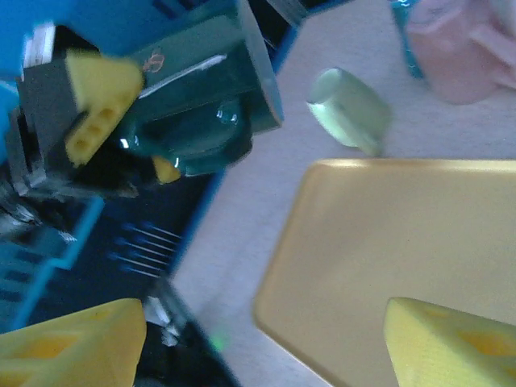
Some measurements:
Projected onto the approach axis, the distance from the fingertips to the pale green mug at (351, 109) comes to 0.337 m.
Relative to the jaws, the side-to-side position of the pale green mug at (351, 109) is 0.113 m to the right.
